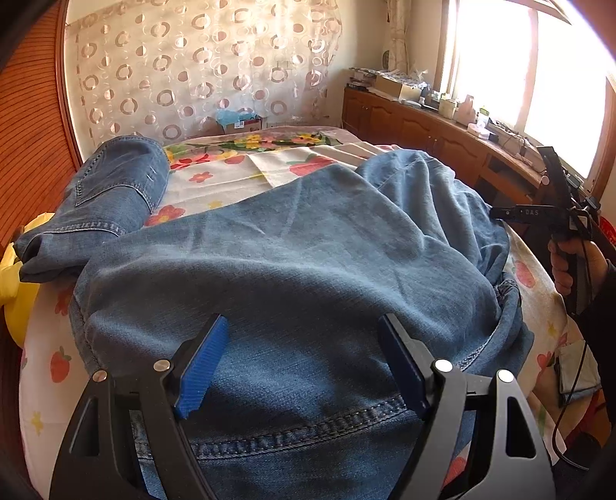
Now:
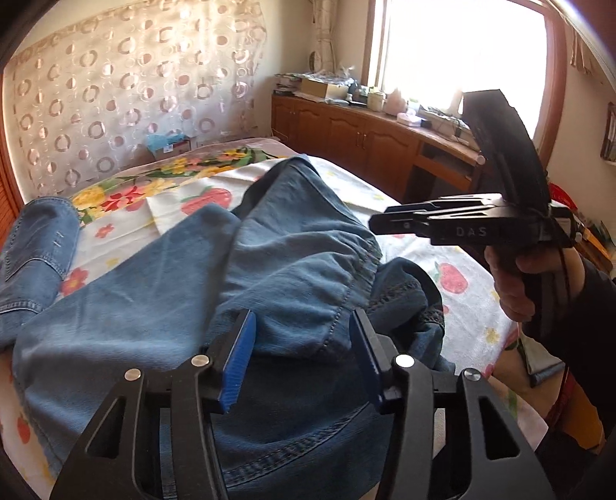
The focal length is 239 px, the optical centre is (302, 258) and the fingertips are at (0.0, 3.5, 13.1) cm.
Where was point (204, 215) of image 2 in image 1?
[334, 172]
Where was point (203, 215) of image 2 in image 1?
[333, 172]
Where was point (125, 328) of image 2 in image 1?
[261, 255]
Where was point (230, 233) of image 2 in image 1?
[364, 190]
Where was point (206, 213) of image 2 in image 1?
[336, 171]
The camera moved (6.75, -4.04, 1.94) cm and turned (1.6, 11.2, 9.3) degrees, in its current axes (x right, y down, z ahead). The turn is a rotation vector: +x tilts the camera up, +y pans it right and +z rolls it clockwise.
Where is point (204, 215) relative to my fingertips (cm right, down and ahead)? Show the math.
In image 1: (334, 172)
Lens distortion: too large to triangulate
Estimated depth ≈ 21.6 cm
Right of the camera ≈ -9.5 cm
Down from the camera ≈ -4.2 cm
Offset = (right, down, depth) − fingertips = (-9.5, -4.2, 21.6) − (0.0, 3.5, 13.1) = (-9.5, -7.7, 8.5) cm
Would the fingertips close on that exact spot? no
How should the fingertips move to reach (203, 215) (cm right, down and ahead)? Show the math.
In image 1: (333, 172)
Lens distortion: too large to triangulate
Estimated depth ≈ 21.6 cm
Right of the camera ≈ -9.6 cm
Down from the camera ≈ -4.2 cm
Offset = (right, down, depth) − fingertips = (-9.6, -4.2, 21.6) − (0.0, 3.5, 13.1) = (-9.6, -7.7, 8.5) cm
Would the fingertips close on that exact spot? no
